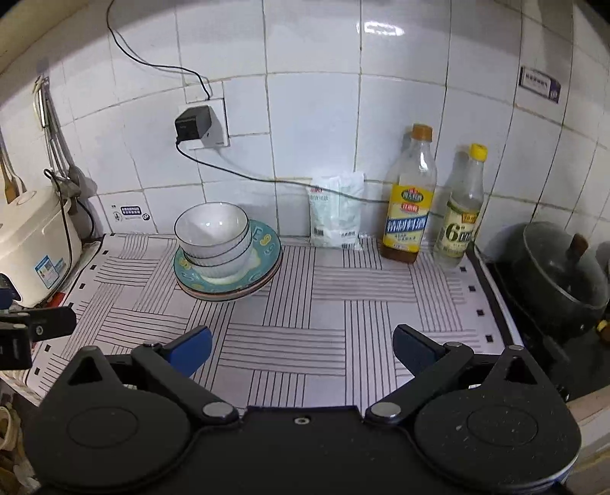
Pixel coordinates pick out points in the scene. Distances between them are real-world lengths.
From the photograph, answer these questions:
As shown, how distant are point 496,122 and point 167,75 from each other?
24.00 inches

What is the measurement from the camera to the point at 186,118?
37.1 cm

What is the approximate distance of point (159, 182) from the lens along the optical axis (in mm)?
527

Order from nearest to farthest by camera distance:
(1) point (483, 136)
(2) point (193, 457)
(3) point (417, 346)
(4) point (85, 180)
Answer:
(2) point (193, 457) → (3) point (417, 346) → (1) point (483, 136) → (4) point (85, 180)

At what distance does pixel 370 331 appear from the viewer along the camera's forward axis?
0.407 m

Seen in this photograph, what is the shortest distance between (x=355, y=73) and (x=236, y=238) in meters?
0.326

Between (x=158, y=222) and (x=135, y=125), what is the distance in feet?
0.765

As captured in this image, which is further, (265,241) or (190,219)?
(265,241)

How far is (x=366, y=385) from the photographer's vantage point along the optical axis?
337 mm

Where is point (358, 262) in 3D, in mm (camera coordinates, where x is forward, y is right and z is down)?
(524, 108, 3)

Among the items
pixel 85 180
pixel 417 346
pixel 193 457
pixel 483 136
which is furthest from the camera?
pixel 85 180

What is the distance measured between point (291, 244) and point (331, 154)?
0.646 feet

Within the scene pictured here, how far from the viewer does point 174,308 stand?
44.4 cm

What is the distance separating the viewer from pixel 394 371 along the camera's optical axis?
351 millimetres

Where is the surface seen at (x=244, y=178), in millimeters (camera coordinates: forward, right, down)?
(518, -108, -159)

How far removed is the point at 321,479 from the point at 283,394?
1.063 feet

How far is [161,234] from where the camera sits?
61.1 cm

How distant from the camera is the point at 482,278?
47.9cm

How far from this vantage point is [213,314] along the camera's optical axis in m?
0.436

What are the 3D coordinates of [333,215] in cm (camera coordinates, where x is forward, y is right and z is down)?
(49.8, 5.7, -8.1)

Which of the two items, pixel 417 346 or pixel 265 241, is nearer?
pixel 417 346

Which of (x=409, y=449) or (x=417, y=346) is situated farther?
(x=417, y=346)

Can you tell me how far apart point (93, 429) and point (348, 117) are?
495mm
